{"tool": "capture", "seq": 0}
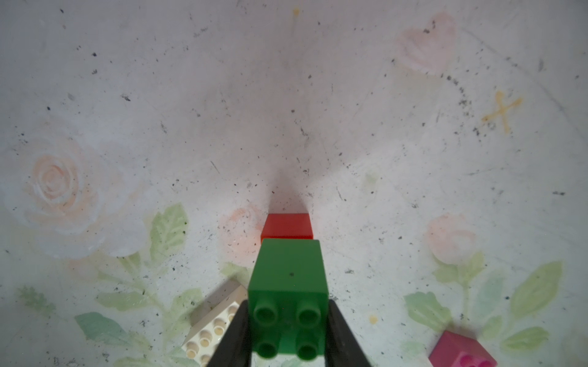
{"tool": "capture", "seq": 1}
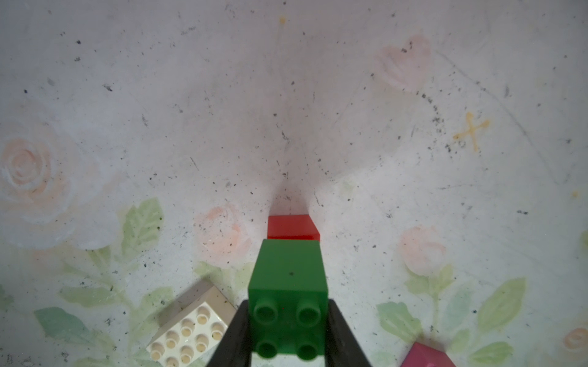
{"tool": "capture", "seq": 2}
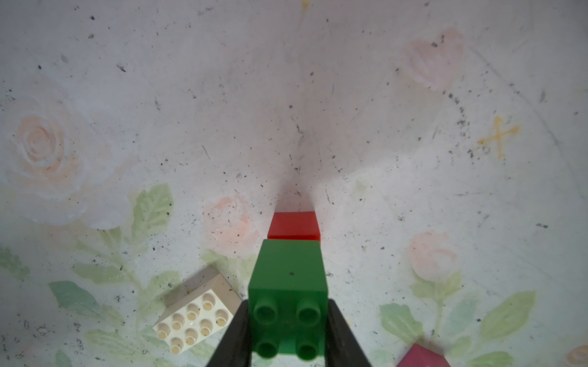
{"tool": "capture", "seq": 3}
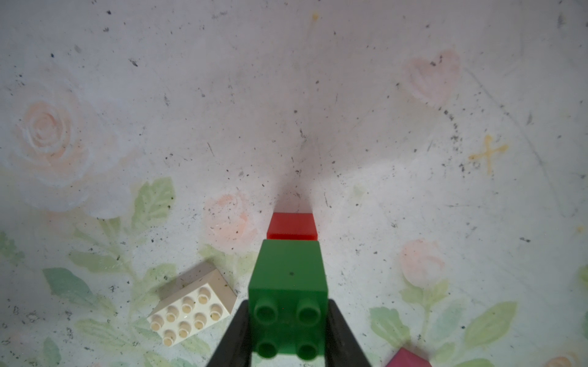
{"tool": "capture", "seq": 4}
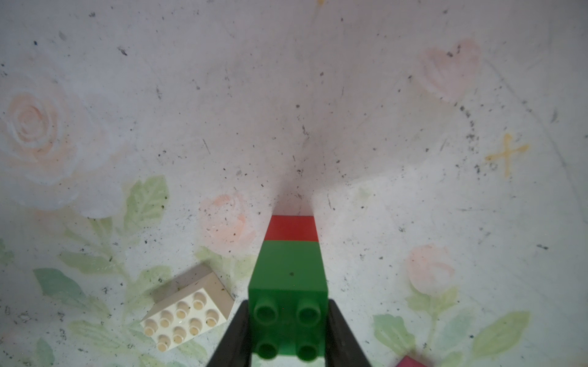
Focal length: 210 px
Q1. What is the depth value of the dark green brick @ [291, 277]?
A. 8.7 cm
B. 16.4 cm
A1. A

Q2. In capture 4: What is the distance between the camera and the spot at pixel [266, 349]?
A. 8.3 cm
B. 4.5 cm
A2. A

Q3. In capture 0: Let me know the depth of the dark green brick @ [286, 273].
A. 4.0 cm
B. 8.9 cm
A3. B

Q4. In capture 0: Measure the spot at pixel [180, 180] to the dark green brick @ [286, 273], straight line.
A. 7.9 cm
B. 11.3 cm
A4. B

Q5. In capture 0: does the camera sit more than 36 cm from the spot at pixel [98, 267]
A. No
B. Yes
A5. A

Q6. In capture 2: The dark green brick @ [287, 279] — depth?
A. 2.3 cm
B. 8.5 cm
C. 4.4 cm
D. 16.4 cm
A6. B

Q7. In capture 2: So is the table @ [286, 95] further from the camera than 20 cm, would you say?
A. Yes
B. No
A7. B

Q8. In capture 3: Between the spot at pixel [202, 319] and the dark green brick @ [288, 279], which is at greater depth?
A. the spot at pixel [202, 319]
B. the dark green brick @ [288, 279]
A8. A

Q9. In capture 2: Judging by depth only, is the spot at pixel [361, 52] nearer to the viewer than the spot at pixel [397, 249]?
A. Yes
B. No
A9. A

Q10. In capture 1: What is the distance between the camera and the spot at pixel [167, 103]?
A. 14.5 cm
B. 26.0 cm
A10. A

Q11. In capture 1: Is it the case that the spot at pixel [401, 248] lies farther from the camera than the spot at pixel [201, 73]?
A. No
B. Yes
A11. B

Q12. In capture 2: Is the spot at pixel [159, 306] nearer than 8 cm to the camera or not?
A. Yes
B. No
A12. B

